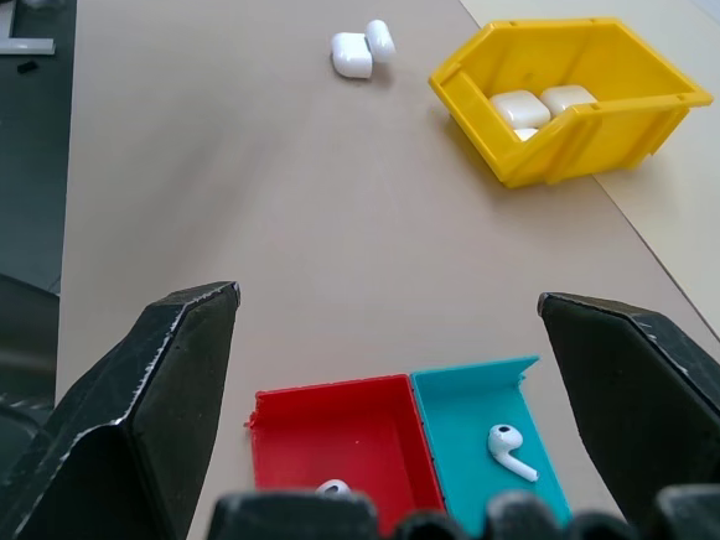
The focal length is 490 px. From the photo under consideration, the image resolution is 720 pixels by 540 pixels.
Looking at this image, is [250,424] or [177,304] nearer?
[177,304]

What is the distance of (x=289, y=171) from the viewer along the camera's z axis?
1.136 ft

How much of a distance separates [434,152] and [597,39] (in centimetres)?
18.9

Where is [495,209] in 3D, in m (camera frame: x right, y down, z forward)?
(0.098, -0.044, 0.355)

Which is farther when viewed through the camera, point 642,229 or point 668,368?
point 642,229

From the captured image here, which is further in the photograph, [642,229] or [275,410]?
[642,229]

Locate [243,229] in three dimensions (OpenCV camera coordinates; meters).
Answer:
(-0.073, -0.025, 0.307)

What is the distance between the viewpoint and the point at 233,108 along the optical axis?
1.236 feet

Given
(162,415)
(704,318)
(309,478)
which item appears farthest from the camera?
(704,318)

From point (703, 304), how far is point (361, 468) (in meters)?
0.264

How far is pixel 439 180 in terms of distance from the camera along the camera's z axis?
0.364 m

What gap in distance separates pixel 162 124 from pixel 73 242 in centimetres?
11.8

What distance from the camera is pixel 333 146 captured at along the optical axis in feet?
1.211

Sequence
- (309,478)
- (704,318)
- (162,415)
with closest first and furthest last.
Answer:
1. (162,415)
2. (309,478)
3. (704,318)

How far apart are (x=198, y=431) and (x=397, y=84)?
406 mm

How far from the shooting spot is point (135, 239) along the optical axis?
0.288m

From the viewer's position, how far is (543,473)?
0.238m

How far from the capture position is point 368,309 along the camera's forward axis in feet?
0.936

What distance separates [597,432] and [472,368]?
162 millimetres

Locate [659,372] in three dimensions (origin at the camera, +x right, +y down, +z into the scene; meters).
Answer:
(0.041, 0.014, 0.066)

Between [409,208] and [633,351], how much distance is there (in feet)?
0.906

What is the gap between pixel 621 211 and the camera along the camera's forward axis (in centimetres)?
37.8

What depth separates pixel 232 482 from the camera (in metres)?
0.212
